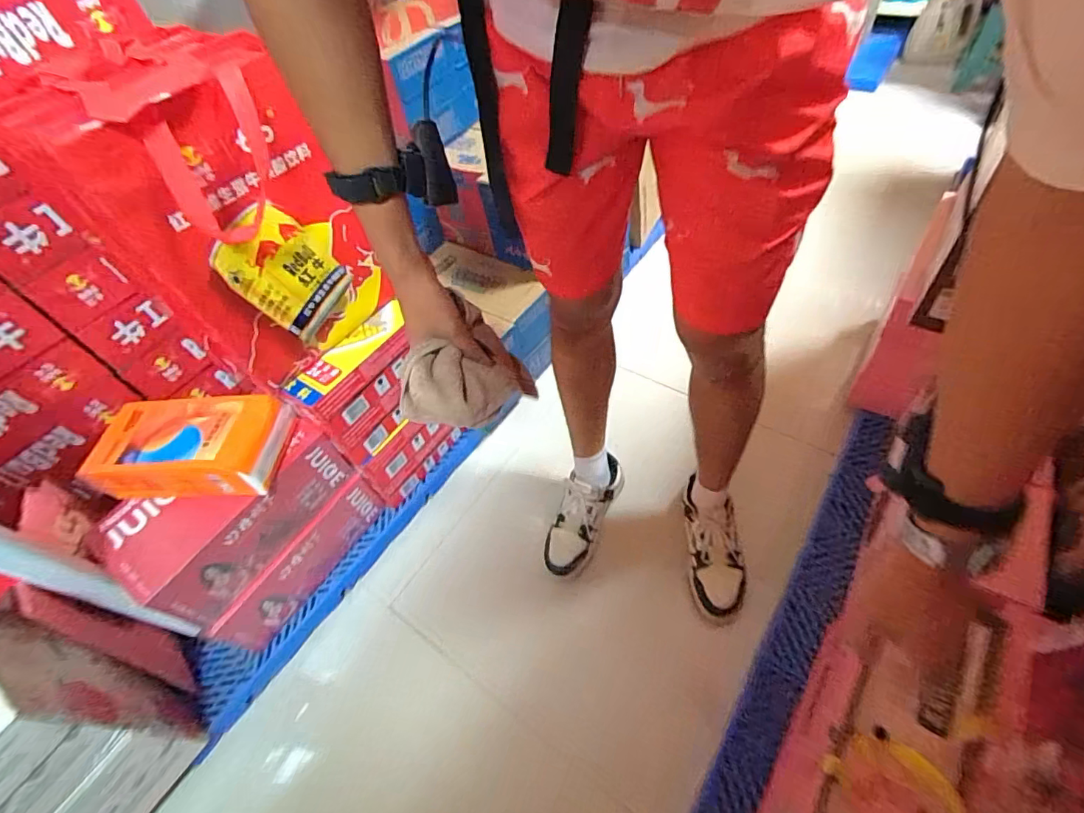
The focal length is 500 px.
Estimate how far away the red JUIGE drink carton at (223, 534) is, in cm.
94.3
